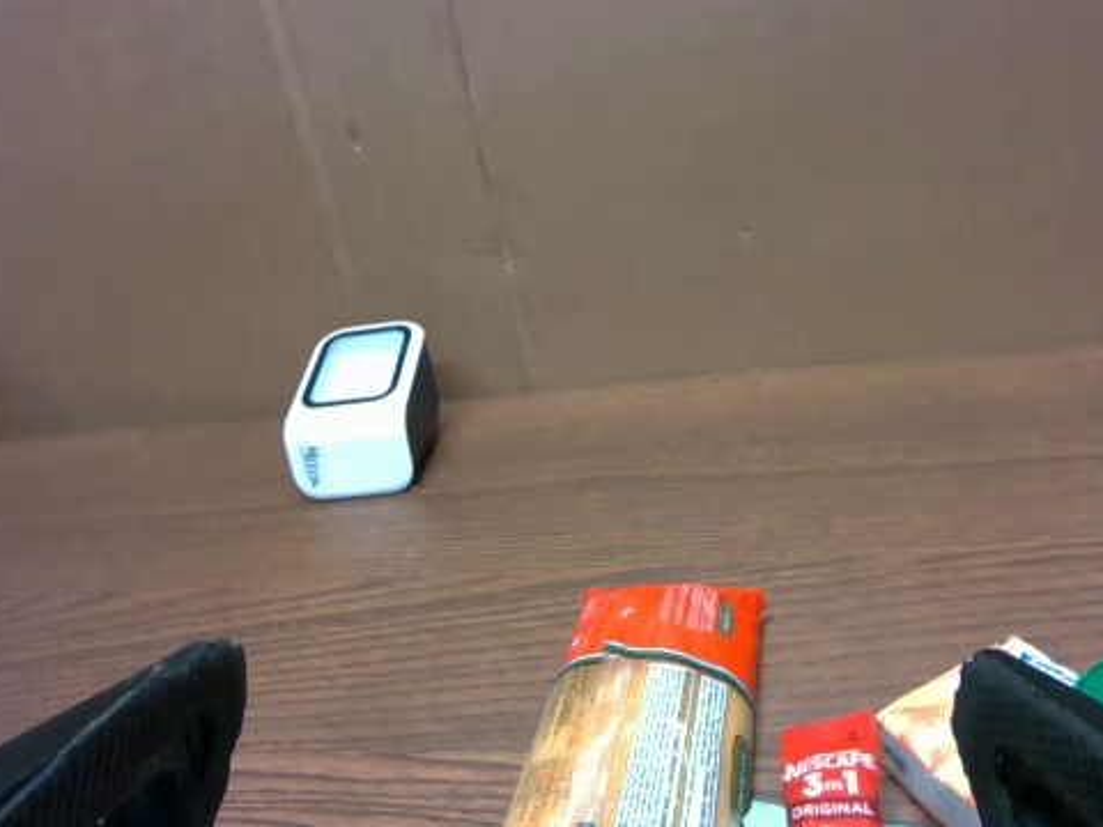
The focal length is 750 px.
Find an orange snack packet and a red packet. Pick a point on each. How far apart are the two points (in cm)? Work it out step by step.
Orange snack packet: pixel (642, 745), depth ≈ 25.9 cm
Red packet: pixel (830, 747), depth ≈ 24.8 cm
Gap in the image plane ≈ 6.3 cm
Depth gap = 25.9 - 24.8 = 1.1 cm
Distance = sqrt(gap in the image plane^2 + depth gap^2) = sqrt(6.3^2 + 1.1^2) = 6.4 cm
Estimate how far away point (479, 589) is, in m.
0.413
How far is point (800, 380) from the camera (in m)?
0.593
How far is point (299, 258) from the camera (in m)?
0.634
